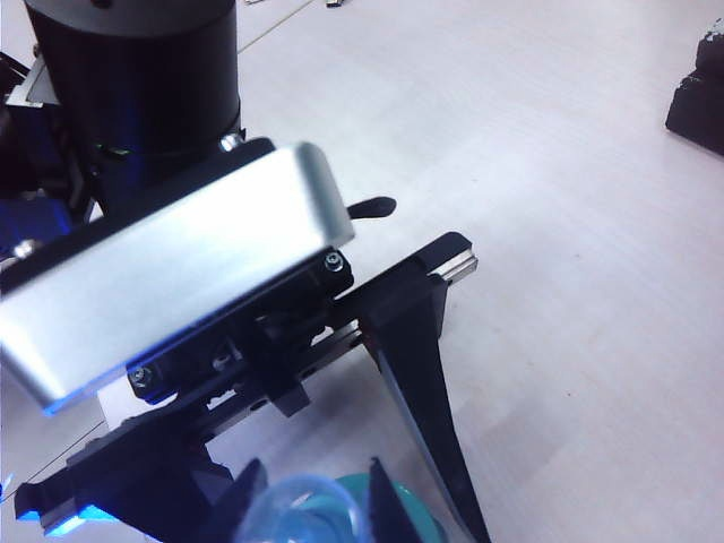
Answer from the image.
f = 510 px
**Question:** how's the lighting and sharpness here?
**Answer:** bright and a bit washed out, with some blur up close

**Question:** Which one is more in the foreground, pixel column 93, row 441 or the point at column 300, row 510? Answer in a sentence.
**Answer:** The nearer one is the point at column 300, row 510.

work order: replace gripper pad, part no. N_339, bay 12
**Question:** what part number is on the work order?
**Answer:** the part number is N_339.

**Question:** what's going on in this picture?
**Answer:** a black and silver robot gripper is over a pale surface, with something clear and something teal near its fingers and a dark object off at the right edge.

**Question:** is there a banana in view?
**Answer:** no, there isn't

**Question:** Measure pixel column 453, row 476 to the point at column 300, row 510, straight line. Tell me briefly.
**Answer:** Best guess: 66 mm.

**Question:** What's the range from the camera to pixel column 37, row 299? Tell me briefly.
**Answer:** Around 83 mm.

